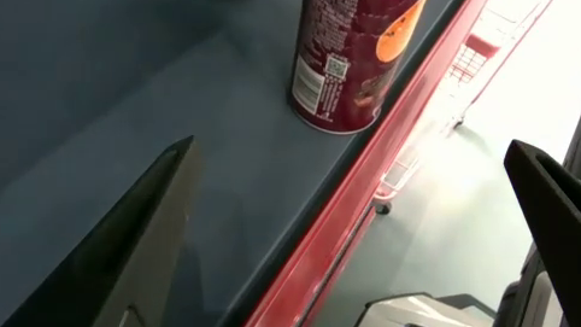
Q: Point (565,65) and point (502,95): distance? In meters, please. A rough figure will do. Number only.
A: 0.5
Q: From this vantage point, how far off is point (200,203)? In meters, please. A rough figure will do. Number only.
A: 0.2
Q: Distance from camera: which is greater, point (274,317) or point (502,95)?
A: point (502,95)
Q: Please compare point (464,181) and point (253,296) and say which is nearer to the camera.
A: point (253,296)
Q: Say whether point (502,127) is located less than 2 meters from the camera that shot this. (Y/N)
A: Y.
